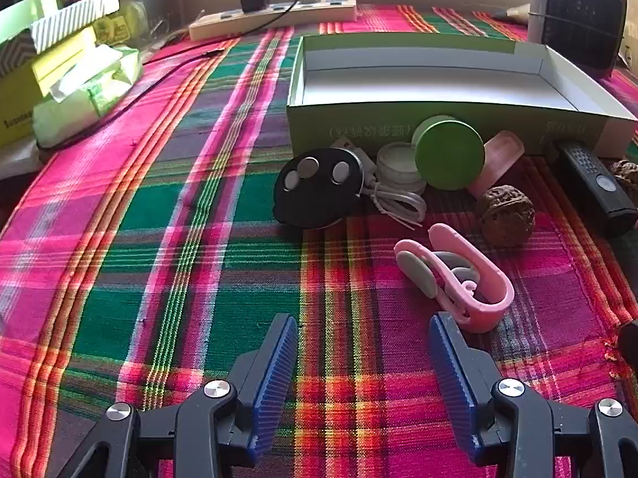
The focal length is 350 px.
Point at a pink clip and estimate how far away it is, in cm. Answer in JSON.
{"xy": [466, 271], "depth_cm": 12.5}
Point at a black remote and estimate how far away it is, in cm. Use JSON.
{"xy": [584, 178], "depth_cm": 15.4}
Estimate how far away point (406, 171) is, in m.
0.159
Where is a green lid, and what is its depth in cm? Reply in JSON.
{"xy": [447, 145], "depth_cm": 15.0}
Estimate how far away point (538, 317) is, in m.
0.125
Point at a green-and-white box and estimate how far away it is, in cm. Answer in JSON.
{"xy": [363, 86], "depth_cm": 25.6}
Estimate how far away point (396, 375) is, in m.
0.113
